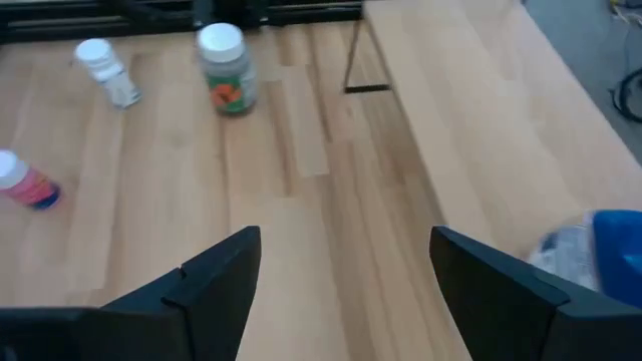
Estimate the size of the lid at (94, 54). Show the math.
Physical span ≈ 3.9 cm
Edges: (81, 61), (111, 46)
Span in the image = √((111 − 81)² + (61 − 46)²) = 34 px
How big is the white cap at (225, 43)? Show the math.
Physical span ≈ 5.2 cm
Edges: (198, 43), (243, 43)
Span in the image = 243 − 198 = 45 px
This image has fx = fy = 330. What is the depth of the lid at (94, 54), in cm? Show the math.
Depth = focal length × physical span ÷ span in the image = 330 × 3.9 ÷ 34 = 37.9 cm
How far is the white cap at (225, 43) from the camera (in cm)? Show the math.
Depth = focal length × physical span ÷ span in the image = 330 × 5.2 ÷ 45 = 38.1 cm
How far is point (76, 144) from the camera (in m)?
0.433
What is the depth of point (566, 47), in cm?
184.8
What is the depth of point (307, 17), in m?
0.572
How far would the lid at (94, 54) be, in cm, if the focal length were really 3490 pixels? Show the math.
Depth = focal length × physical span ÷ span in the image = 3490 × 3.9 ÷ 34 = 400.3 cm
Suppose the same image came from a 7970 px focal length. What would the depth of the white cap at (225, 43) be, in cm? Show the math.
Depth = focal length × physical span ÷ span in the image = 7970 × 5.2 ÷ 45 = 921.0 cm
